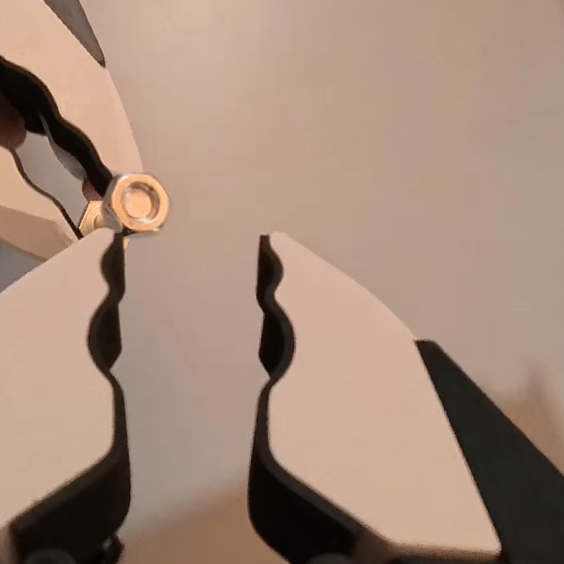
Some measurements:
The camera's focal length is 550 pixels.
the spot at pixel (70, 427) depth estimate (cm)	7.4
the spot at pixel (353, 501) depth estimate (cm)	7.1
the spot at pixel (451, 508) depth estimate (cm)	7.3
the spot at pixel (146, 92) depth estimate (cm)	31.0
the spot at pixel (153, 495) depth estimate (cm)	27.0
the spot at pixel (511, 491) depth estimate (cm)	7.6
